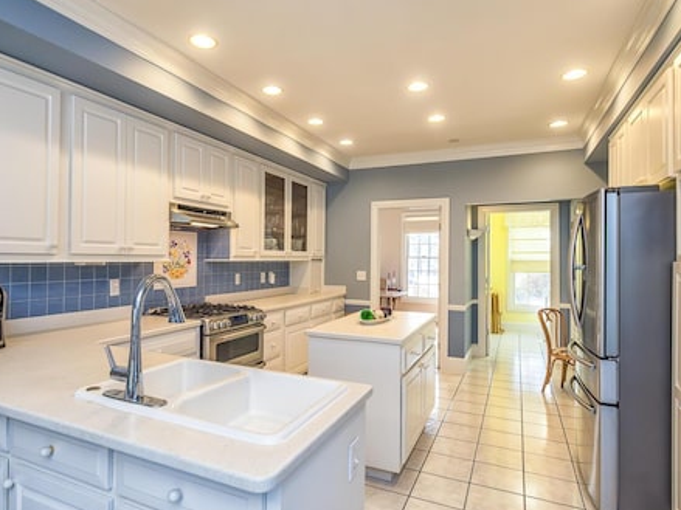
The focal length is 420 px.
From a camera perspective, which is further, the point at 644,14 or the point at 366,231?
the point at 366,231

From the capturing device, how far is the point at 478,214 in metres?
5.84

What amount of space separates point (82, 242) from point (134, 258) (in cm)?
40

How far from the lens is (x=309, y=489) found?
116 centimetres

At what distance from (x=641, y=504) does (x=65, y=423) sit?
8.78 feet

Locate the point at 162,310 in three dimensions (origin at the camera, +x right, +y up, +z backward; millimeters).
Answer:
(-1442, -449, -3338)

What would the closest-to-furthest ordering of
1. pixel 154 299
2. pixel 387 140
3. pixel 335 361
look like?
pixel 335 361, pixel 154 299, pixel 387 140

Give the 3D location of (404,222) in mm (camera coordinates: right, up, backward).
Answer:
(1330, 693, -9023)

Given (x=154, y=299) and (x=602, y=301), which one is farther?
(x=154, y=299)

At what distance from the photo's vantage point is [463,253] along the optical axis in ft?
17.0

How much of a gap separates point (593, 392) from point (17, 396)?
272cm

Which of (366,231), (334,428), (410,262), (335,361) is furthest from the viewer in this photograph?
(410,262)

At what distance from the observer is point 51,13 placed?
6.54 ft

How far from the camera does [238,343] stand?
341 centimetres

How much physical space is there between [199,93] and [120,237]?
1.16 metres

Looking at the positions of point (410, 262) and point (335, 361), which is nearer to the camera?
point (335, 361)

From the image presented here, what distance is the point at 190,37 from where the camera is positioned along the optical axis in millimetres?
2515

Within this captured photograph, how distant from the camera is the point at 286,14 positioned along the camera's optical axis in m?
2.29

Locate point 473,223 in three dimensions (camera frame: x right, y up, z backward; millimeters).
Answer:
(1751, 412, -5666)

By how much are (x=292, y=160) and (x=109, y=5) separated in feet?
8.09

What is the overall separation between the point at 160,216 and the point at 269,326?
1.50m

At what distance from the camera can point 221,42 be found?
2.57m

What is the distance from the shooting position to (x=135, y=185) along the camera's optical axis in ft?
9.32
